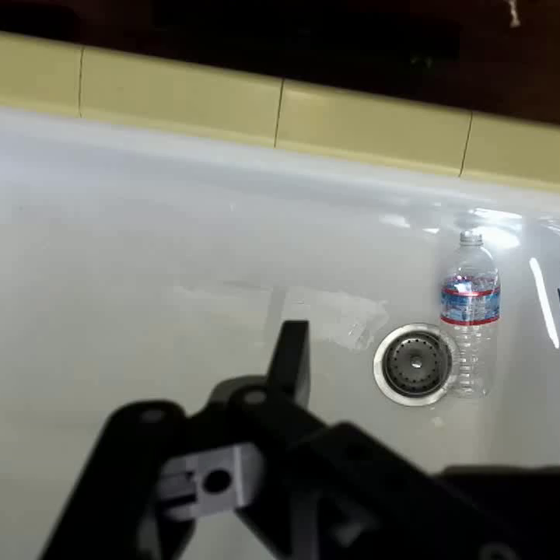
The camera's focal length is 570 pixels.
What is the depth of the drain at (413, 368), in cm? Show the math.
Actual size ≈ 11.0 cm
Edges: (413, 323), (413, 405)
Size in the image = 405 − 323 = 82 px
Depth = focal length × actual size / size in the image = 570 × 11.0 / 82 = 76.5 cm
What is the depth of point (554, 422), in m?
0.612
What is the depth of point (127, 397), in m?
0.717
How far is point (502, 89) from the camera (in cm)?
136.4
